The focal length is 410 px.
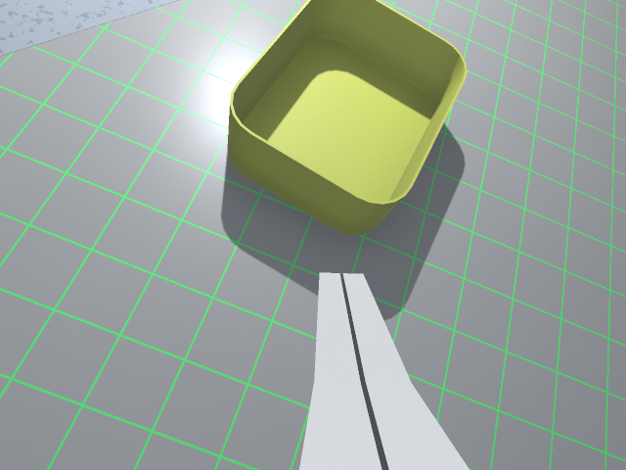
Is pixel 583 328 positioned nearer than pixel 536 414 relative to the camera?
No

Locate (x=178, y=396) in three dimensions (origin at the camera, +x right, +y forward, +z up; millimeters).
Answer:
(-103, 314, -123)

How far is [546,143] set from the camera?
49.8 centimetres

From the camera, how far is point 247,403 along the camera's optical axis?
32.3 cm

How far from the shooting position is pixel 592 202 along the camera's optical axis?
480 mm

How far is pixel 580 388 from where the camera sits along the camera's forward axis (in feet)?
1.283

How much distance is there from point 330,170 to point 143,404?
0.861 feet

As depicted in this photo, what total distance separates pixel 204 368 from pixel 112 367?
68 mm

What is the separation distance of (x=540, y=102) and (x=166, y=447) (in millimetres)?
554

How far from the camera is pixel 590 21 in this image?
60.9 cm

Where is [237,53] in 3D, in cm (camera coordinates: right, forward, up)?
(-8.3, 44.6, 19.7)

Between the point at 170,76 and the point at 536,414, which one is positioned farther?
the point at 170,76

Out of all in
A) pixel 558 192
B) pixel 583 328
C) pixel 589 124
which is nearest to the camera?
pixel 583 328

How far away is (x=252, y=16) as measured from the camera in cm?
47.0

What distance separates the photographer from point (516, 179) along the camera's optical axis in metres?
0.467

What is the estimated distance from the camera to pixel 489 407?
36.5 centimetres

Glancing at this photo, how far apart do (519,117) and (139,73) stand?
0.435 m

